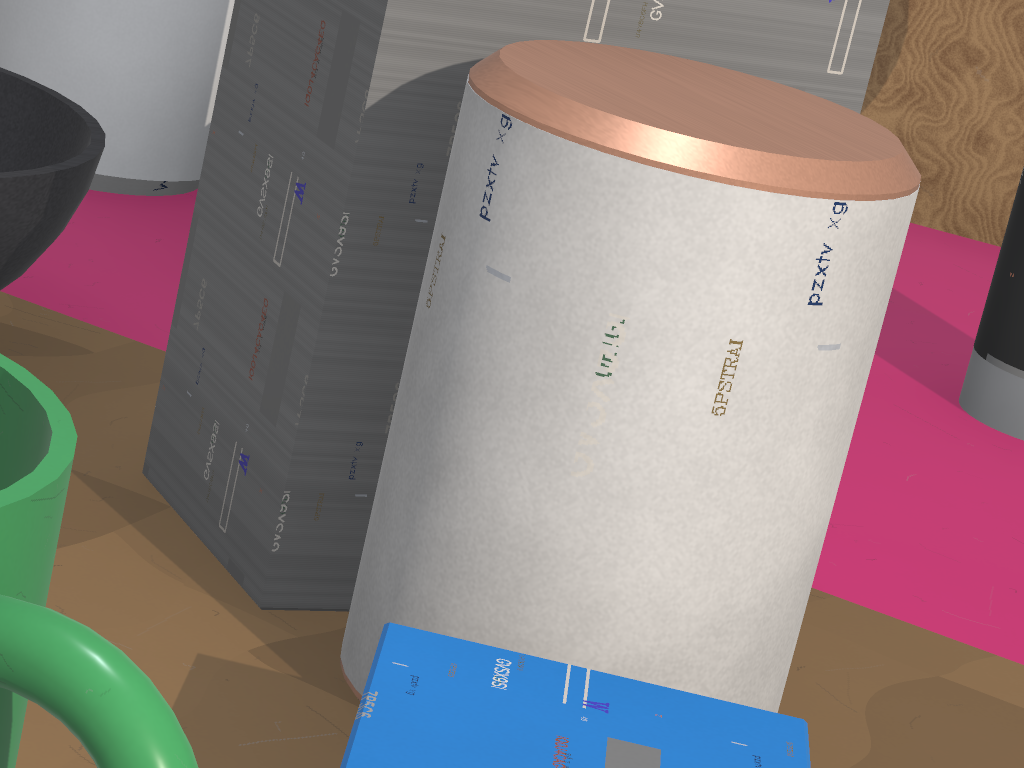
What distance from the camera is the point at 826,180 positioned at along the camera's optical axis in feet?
1.44

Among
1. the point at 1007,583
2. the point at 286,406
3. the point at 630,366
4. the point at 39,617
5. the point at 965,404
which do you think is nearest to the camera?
the point at 39,617

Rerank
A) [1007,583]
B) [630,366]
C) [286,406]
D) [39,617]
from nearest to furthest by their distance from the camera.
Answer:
1. [39,617]
2. [630,366]
3. [286,406]
4. [1007,583]

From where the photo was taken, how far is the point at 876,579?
0.61 m

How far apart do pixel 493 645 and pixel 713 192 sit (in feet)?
0.26

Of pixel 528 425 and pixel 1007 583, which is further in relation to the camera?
pixel 1007 583

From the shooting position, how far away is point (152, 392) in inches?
24.27

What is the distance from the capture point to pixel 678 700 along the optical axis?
441mm

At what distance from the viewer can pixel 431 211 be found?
0.50 metres

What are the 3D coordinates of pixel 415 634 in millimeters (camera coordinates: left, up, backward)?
(15, -38, -443)

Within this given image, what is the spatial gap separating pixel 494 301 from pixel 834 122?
6.6 cm

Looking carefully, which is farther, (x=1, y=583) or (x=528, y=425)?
(x=528, y=425)

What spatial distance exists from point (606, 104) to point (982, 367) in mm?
316

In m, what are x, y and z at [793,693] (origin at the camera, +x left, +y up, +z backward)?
(-0.051, -0.056, -0.534)

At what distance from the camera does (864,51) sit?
52.9 cm

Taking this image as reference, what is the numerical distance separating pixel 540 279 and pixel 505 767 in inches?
3.12

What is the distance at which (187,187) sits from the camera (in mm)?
775

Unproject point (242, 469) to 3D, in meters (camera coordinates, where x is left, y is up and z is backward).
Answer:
(0.048, -0.015, -0.525)

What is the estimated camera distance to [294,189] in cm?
51.2

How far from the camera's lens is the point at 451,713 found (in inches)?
16.45

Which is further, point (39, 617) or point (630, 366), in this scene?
point (630, 366)

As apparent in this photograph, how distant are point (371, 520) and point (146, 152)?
295mm
